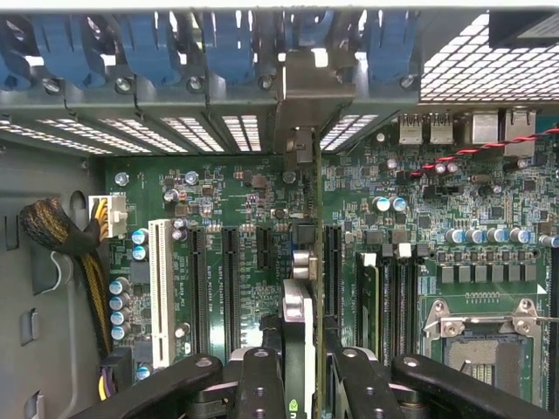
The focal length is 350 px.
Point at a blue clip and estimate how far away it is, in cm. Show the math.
Pixel: (223, 48)
Edge pixels: (206, 49), (252, 46)
Size in the image = sqrt((252 - 206)^2 + (49 - 46)^2) = 46 px
Real size: about 1.2 cm
Distance from the camera = focal length * real size / size in the image = 350 * 1.2 / 46 = 9.1 cm
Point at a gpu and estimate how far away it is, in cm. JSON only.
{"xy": [297, 333], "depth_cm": 12.5}
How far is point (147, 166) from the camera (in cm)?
20.6
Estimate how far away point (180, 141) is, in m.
0.161
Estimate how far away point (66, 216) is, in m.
0.146
